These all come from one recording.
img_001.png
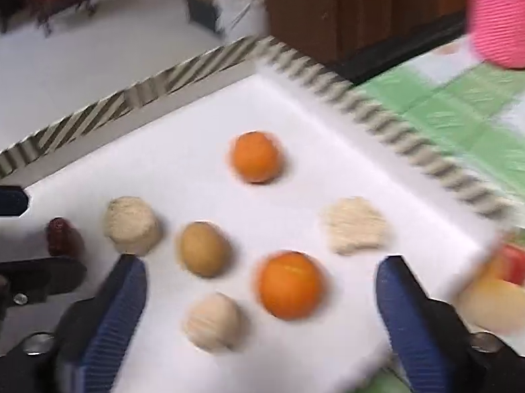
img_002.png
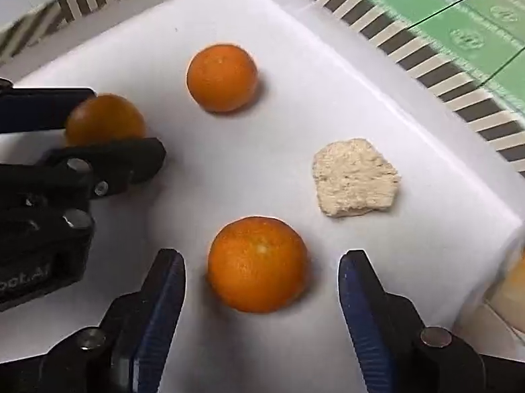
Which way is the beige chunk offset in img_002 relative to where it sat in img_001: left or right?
right
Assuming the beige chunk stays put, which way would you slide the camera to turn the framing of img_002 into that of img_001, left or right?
right
